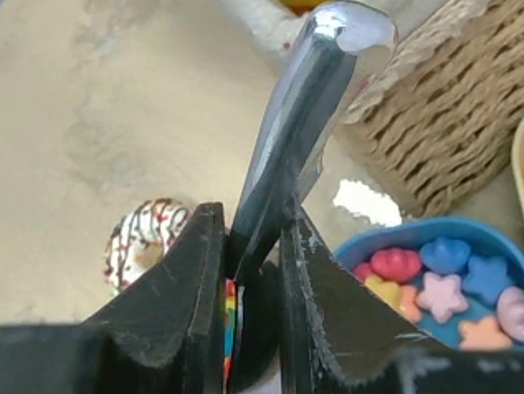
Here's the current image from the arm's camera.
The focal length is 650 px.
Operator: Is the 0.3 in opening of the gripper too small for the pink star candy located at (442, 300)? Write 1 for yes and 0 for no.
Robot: 1
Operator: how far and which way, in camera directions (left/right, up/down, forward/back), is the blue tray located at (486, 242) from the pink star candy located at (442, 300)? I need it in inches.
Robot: Right 0.7 in / up 1.1 in / back 0.4 in
